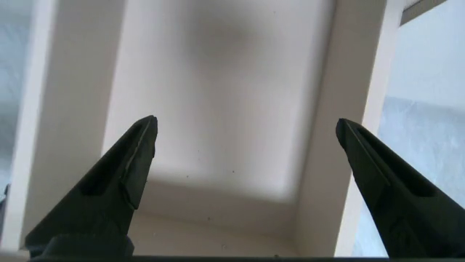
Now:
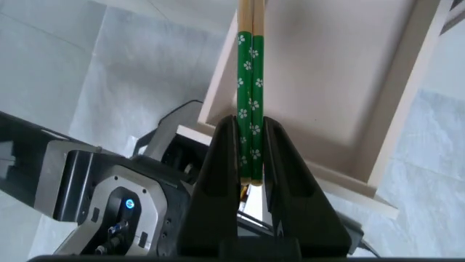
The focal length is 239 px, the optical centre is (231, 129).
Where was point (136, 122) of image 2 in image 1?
out of view
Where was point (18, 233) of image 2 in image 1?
out of view
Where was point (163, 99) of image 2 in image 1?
hidden
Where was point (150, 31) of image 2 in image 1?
out of view
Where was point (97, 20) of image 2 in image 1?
out of view
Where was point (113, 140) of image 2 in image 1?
out of view
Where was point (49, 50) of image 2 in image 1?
out of view
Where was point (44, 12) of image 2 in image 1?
out of view
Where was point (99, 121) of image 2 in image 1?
out of view
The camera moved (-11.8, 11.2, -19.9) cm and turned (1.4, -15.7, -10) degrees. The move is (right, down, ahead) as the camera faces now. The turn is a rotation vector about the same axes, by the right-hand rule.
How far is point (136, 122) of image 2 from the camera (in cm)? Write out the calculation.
Match in image 1: out of view, so can't triangulate
Depth by eye ≈ 115.4 cm
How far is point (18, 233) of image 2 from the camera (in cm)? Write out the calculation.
Match in image 1: out of view, so can't triangulate
Depth by eye ≈ 124.0 cm
